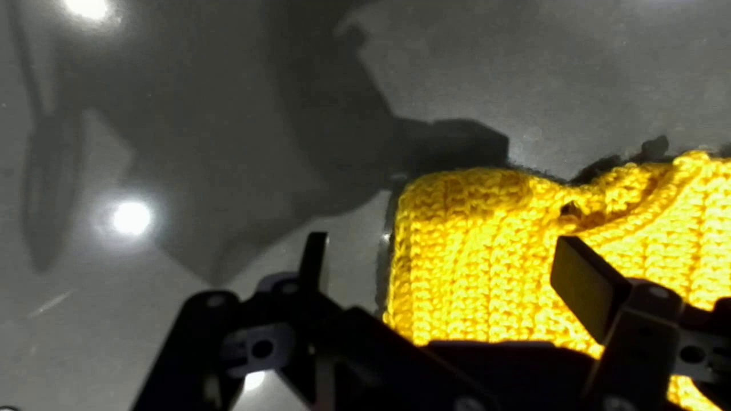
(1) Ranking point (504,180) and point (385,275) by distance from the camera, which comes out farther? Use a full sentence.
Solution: Given point (504,180) and point (385,275), the farther one from the lens is point (385,275).
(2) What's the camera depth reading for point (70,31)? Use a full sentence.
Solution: Measured from the camera, point (70,31) is 9 inches away.
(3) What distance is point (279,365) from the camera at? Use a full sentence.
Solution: Point (279,365) lies at roughly 5 inches from the camera.
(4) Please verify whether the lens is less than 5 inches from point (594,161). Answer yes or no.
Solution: No.
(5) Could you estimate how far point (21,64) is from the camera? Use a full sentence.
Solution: Point (21,64) is at a depth of 9 inches.
